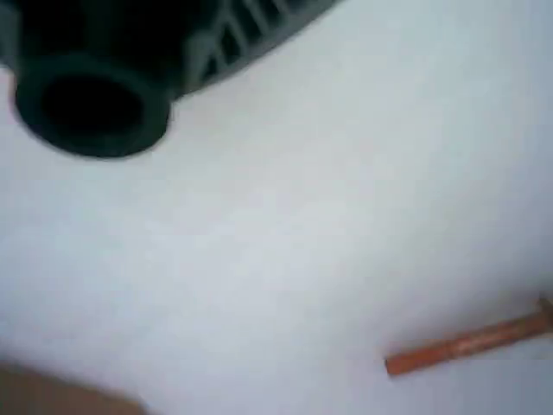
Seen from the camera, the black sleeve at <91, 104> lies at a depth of 0.078 meters.
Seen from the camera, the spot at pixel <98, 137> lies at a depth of 0.077 meters.
